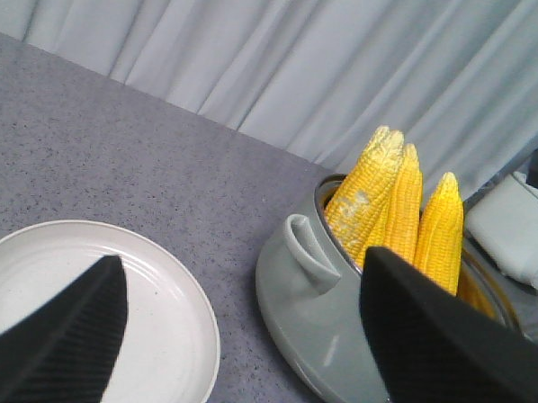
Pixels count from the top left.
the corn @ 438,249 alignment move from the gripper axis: Right: 22 cm / down: 19 cm.
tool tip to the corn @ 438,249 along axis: 32 cm.
